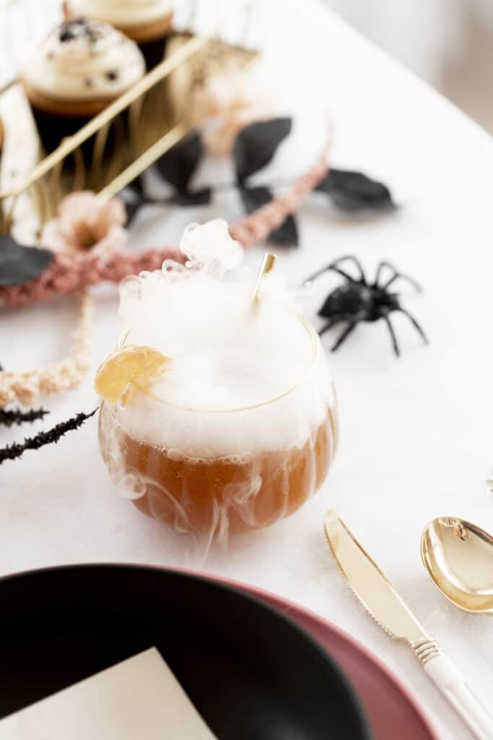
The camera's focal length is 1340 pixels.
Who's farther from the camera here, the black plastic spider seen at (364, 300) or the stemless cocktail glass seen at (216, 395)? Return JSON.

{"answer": "black plastic spider"}

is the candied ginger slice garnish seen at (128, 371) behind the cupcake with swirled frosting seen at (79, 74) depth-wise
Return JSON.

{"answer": false}

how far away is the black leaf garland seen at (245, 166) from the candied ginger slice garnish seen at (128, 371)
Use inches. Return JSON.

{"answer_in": 11.1}

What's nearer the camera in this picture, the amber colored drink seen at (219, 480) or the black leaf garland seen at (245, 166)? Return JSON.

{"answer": "amber colored drink"}

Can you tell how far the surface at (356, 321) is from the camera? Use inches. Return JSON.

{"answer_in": 25.1}

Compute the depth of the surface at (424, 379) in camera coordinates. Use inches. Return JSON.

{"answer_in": 24.3}

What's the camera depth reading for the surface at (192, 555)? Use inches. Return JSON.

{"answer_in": 20.8}

